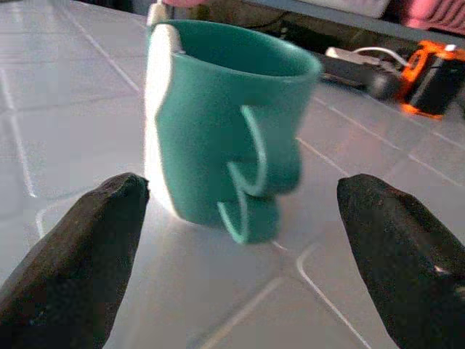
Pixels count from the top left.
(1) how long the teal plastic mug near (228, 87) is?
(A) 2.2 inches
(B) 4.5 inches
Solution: (B) 4.5 inches
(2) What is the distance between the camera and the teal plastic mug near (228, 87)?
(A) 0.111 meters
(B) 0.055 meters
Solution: (A) 0.111 meters
